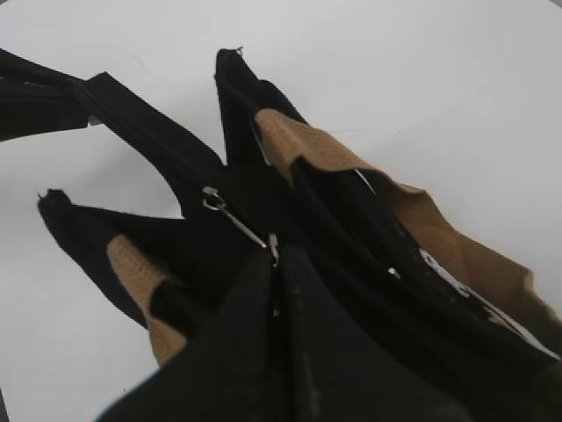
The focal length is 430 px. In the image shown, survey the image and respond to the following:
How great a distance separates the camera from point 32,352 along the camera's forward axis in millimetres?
338

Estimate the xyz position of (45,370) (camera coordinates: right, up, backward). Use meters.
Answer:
(-0.180, -0.133, -0.330)

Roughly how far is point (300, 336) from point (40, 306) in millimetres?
346

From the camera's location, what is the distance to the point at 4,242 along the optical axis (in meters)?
0.388

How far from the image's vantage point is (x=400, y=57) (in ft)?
1.195

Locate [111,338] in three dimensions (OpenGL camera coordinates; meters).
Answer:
(-0.130, -0.108, -0.328)

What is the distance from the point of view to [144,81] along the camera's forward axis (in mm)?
427

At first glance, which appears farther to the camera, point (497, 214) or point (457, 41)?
point (457, 41)

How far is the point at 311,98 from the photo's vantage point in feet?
1.211

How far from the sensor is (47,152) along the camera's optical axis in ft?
1.374

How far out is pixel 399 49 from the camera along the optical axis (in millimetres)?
368

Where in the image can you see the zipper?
(235, 221)

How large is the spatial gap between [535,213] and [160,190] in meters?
0.285

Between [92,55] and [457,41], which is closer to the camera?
[457,41]

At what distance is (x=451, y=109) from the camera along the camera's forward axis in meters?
0.332

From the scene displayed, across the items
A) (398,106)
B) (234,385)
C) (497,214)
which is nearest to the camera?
(234,385)

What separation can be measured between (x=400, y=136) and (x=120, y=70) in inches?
11.38

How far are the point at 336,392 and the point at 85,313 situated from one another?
13.03 inches
